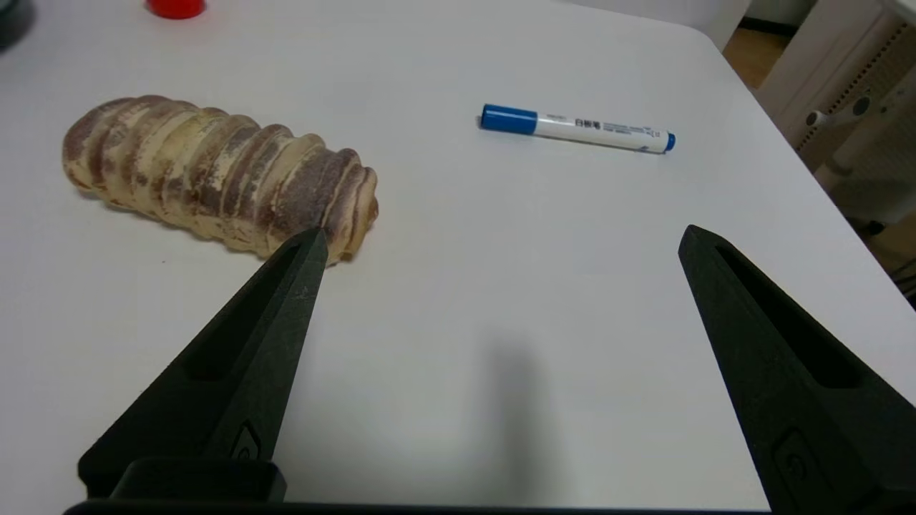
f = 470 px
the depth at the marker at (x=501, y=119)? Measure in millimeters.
around 330 mm
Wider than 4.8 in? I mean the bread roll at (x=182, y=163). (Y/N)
N
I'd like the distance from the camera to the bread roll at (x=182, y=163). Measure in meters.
around 0.212 m
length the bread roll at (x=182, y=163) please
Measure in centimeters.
around 14.8 cm
